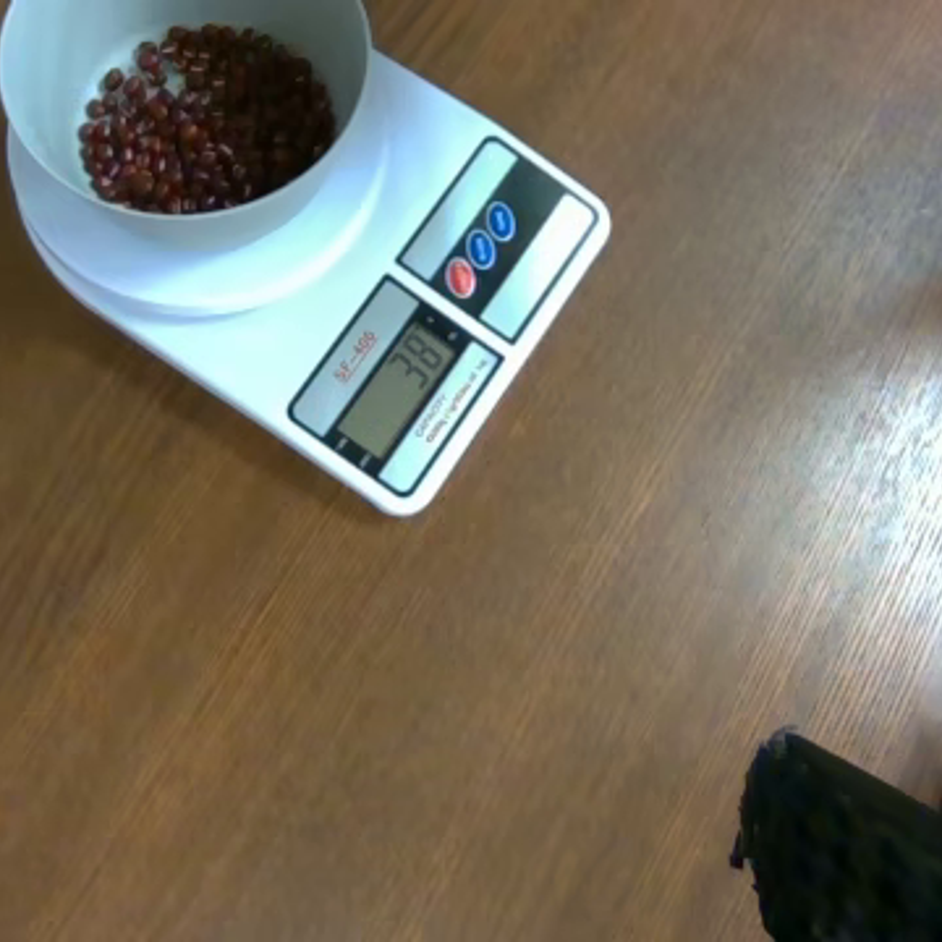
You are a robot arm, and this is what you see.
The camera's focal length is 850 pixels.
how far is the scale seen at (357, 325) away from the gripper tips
approx. 241 millimeters
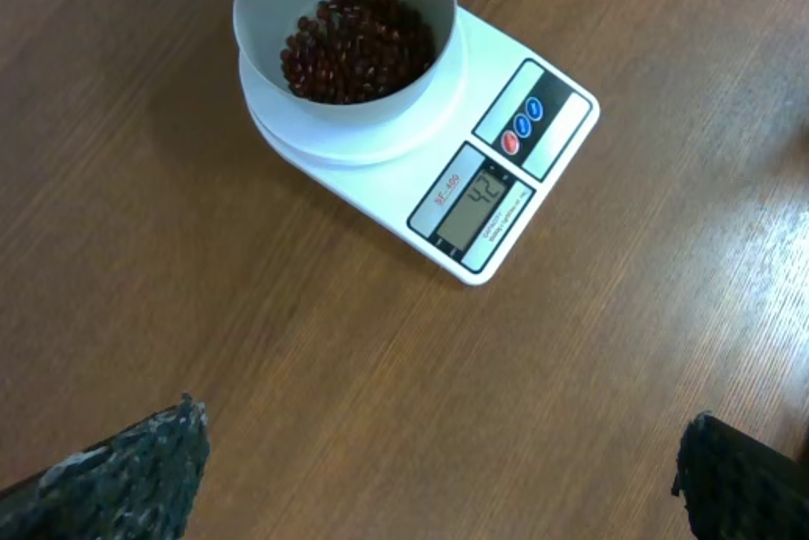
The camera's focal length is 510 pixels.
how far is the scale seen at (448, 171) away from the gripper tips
approx. 241 millimeters
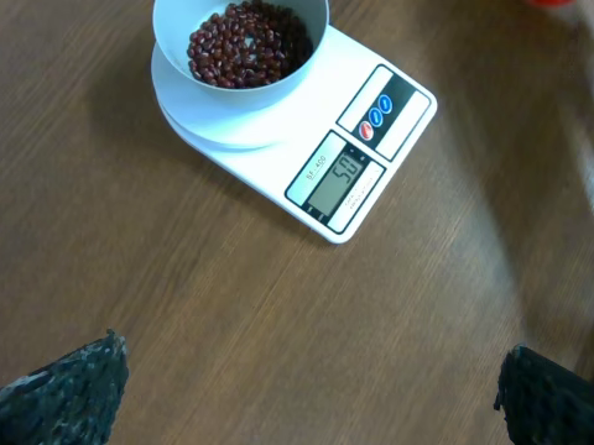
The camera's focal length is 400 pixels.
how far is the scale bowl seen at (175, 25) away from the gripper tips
approx. 286 millimeters
